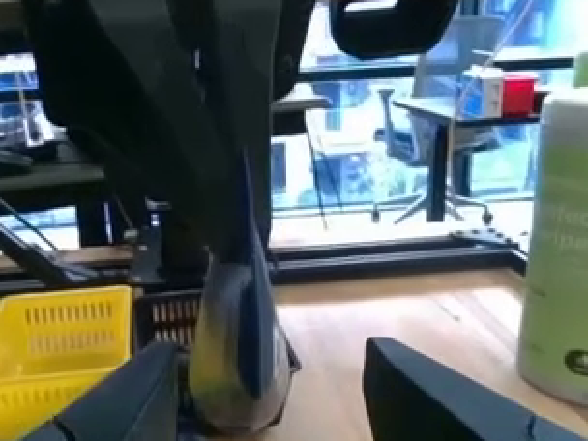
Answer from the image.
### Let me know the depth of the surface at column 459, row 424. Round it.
~0.07 m

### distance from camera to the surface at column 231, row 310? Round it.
~0.13 m

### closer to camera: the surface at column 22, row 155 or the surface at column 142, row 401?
The surface at column 142, row 401

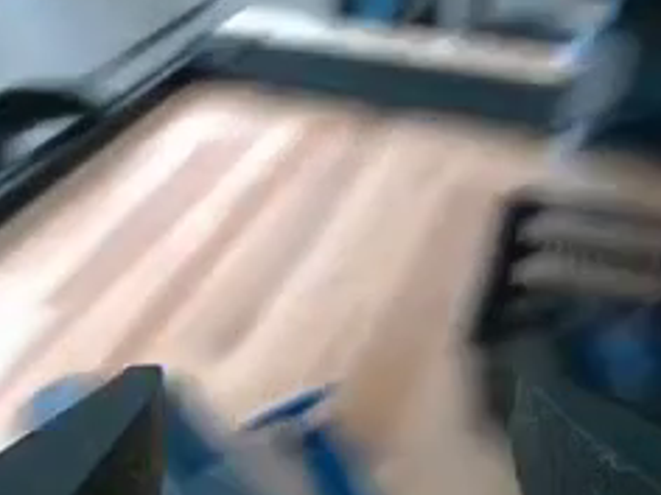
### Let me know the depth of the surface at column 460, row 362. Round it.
~0.45 m

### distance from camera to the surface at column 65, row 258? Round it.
~0.52 m

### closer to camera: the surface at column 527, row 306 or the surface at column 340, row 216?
The surface at column 527, row 306

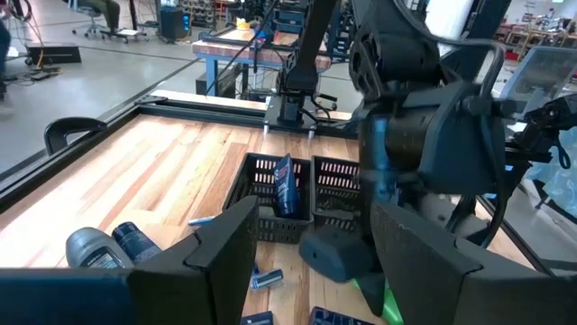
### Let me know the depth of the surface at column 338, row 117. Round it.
~0.77 m

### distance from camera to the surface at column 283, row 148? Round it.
~0.63 m

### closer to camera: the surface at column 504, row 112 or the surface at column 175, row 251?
The surface at column 175, row 251

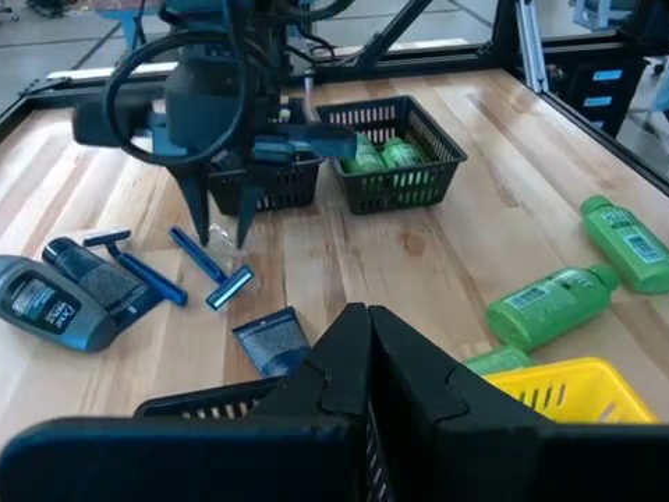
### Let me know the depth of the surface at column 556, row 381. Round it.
~0.22 m

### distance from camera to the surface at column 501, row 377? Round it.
~0.22 m

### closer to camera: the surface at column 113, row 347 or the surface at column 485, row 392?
The surface at column 485, row 392

